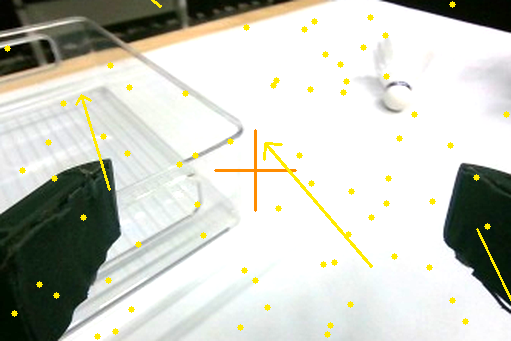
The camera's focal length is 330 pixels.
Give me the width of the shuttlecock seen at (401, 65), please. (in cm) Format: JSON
{"result_cm": 4.7}
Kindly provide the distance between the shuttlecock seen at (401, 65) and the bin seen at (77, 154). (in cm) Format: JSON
{"result_cm": 32.3}
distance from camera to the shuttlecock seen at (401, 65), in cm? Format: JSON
{"result_cm": 34.2}
